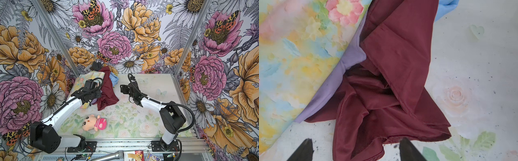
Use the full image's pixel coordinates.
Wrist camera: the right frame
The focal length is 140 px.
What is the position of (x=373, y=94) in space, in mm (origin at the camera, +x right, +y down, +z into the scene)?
(-26, 21, 229)

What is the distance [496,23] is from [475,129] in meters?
0.242

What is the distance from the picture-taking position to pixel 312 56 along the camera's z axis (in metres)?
0.161

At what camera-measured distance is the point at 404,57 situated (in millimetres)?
215

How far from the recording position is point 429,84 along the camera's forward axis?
0.309 metres

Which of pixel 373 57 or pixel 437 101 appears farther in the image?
pixel 437 101

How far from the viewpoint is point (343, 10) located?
0.534 feet

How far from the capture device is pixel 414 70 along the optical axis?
0.733 ft

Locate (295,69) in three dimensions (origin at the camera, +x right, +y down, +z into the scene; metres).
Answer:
(-0.120, -0.013, 0.157)

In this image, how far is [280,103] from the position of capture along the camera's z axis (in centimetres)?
15.9

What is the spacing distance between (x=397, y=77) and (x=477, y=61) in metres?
0.222

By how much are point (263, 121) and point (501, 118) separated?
429 millimetres

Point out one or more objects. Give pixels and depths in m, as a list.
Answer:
- maroon cloth (399, 46): 0.210 m
- lavender cloth (352, 57): 0.206 m
- floral sheet (261, 35): 0.130 m

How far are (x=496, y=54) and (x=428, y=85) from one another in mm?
180

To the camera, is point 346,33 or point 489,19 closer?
point 346,33

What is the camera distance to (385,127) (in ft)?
0.838

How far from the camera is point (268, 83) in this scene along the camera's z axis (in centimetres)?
14.8

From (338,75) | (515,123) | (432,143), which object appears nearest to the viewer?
(338,75)
